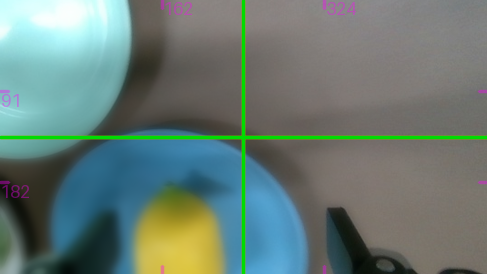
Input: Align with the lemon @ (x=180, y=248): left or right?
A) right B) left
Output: B)
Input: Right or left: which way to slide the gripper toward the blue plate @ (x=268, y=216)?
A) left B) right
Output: B)
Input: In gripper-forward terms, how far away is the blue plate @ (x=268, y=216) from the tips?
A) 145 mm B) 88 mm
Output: B)
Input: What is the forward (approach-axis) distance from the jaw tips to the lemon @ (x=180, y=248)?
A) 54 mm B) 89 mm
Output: A)
